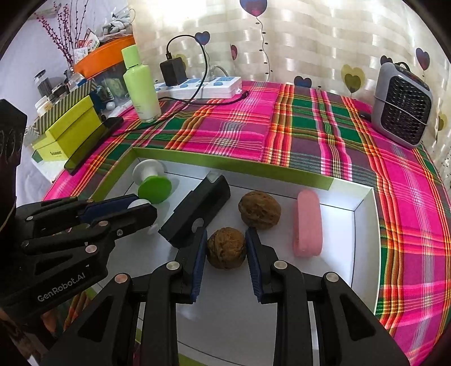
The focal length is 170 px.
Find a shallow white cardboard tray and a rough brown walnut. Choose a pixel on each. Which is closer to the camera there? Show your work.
Shallow white cardboard tray: pixel (226, 328), depth ≈ 8.9 cm
Rough brown walnut: pixel (260, 211), depth ≈ 11.5 cm
Compare the depths: 8.9 < 11.5
Closer to the camera: shallow white cardboard tray
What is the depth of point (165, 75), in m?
0.319
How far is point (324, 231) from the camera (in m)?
0.121
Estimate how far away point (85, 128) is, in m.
0.312
